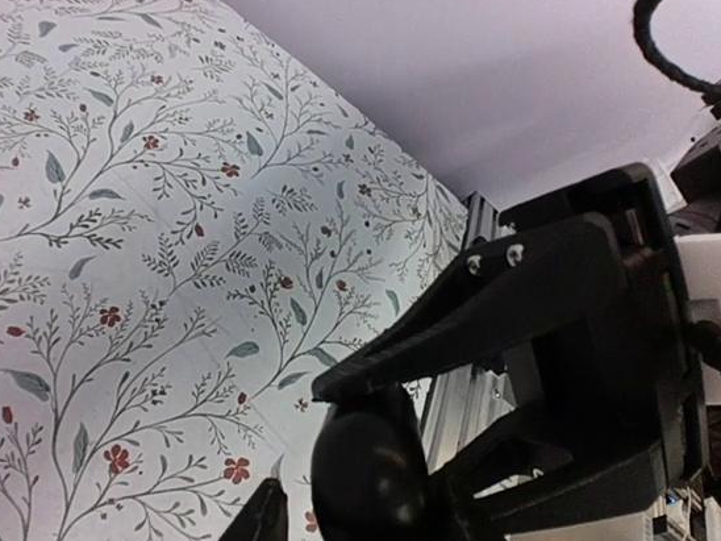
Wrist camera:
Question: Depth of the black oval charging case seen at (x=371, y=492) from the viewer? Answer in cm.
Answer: Maybe 7.9 cm.

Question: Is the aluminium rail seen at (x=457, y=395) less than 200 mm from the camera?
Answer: Nope

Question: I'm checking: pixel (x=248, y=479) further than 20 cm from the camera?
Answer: Yep

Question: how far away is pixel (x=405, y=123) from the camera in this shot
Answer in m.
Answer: 0.632 m.

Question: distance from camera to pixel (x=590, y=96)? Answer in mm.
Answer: It's about 525 mm away.

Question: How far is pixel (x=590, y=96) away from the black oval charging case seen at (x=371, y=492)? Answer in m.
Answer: They're about 0.611 m apart.

